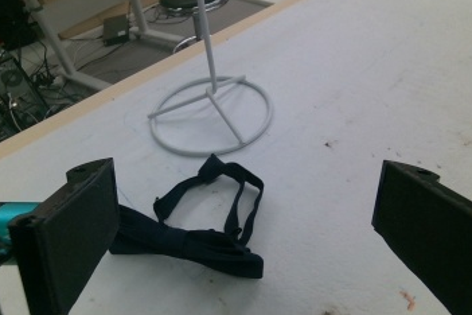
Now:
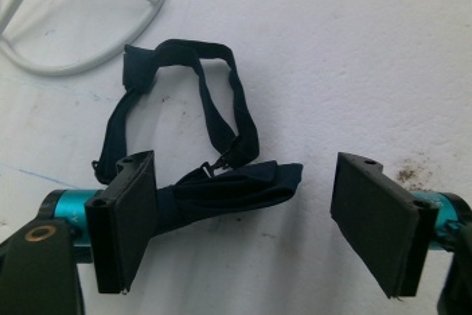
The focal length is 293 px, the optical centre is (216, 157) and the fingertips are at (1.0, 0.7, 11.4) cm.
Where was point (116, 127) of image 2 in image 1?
[179, 190]
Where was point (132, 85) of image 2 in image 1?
[201, 174]
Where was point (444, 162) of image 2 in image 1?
out of view
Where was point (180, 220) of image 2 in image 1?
[180, 250]
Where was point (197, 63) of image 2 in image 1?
[242, 183]
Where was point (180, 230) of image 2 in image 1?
[174, 264]
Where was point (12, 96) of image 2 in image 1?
[138, 145]
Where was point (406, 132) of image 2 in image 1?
[343, 290]
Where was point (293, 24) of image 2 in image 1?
[309, 193]
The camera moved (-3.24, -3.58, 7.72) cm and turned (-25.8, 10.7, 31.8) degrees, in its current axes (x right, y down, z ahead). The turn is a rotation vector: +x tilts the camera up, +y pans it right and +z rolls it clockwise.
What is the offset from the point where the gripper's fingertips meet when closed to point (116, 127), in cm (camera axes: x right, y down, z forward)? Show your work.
Match in image 1: (179, 190)
Lens distortion: small
Without the rotation = (179, 190) rotated by (25.8, -10.7, -31.8) degrees = (108, 92)
Parallax in y = 92 - 127 = -35 px
Pixels from centre = 92 - 157 = -65 px
Depth = (focal length * move down - pixels from centre * move ahead) / parallax = (293 * (-3.58) - (-65) * 7.72) / (-35) = (-1048.94 - (-501.8)) / (-35) = -547.14 / (-35) = 15.6 cm
Right of the camera = (x - centre x) * depth / focal length = (116 - 216) * 15.6 / 293 = -5.3 cm
Down from the camera = (y - centre y) * depth / focal length = (127 - 157) * 15.6 / 293 = -1.6 cm
Offset = (right, down, depth) - fingertips = (-5.3, -1.6, 15.6) - (1.0, 0.7, 11.4) = (-6.3, -2.3, 4.2) cm
Would closing now pinch that exact spot? no
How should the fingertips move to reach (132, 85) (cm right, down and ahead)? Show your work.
Match in image 1: (201, 174)
Lens distortion: small
Without the rotation = (201, 174) rotated by (25.8, -10.7, -31.8) degrees = (118, 64)
Parallax in y = 64 - 85 = -21 px
Pixels from centre = 64 - 157 = -93 px
Depth = (focal length * move down - pixels from centre * move ahead) / parallax = (293 * (-3.58) - (-93) * 7.72) / (-21) = (-1048.94 - (-717.96)) / (-21) = -330.98 / (-21) = 15.8 cm
Right of the camera = (x - centre x) * depth / focal length = (132 - 216) * 15.8 / 293 = -4.5 cm
Down from the camera = (y - centre y) * depth / focal length = (85 - 157) * 15.8 / 293 = -3.9 cm
Offset = (right, down, depth) - fingertips = (-4.5, -3.9, 15.8) - (1.0, 0.7, 11.4) = (-5.5, -4.6, 4.4) cm
Would closing now pinch that exact spot? no
